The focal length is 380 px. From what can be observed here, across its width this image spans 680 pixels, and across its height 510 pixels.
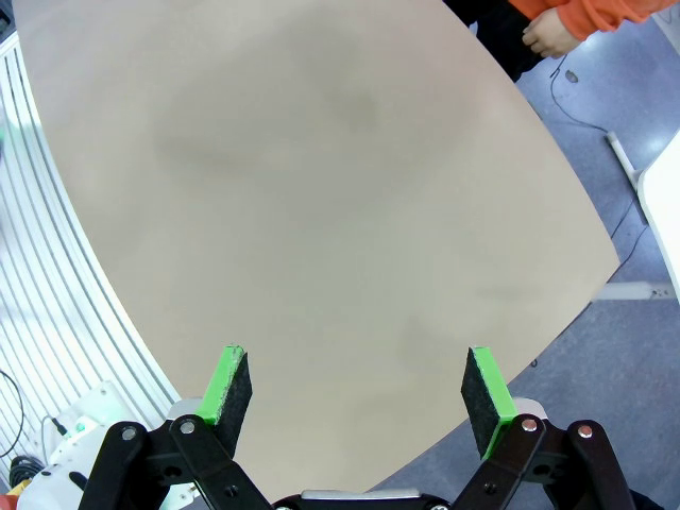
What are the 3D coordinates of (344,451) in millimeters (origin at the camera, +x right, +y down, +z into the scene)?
(4, 218, 417)

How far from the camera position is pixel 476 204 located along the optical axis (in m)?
0.460

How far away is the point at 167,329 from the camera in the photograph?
1.329 feet

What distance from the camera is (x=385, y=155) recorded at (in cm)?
45.0

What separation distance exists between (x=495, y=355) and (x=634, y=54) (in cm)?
245.1

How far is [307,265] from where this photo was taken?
0.430 m

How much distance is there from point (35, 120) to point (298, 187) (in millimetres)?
577

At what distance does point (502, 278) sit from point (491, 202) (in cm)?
9.8

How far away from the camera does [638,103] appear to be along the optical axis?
157.6 cm

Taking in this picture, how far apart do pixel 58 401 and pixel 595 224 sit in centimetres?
90.7

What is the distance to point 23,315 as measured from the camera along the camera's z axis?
51.1cm

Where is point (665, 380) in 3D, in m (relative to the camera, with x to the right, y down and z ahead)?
(1.712, 0.617, 1.452)

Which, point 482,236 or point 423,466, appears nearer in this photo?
point 482,236

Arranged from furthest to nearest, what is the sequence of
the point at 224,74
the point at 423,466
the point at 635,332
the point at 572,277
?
the point at 635,332, the point at 423,466, the point at 572,277, the point at 224,74

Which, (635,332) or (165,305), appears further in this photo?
(635,332)

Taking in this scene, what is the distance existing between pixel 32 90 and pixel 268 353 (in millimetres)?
526

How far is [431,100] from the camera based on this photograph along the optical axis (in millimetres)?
465

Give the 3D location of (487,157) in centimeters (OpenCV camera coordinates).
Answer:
(18.9, -13.8, 46.7)

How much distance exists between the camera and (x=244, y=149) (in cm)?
43.2

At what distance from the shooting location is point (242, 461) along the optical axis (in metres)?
0.401

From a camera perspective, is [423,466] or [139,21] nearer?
[139,21]

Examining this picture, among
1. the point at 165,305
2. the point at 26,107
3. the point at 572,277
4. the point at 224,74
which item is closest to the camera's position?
the point at 165,305

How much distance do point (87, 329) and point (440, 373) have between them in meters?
0.535
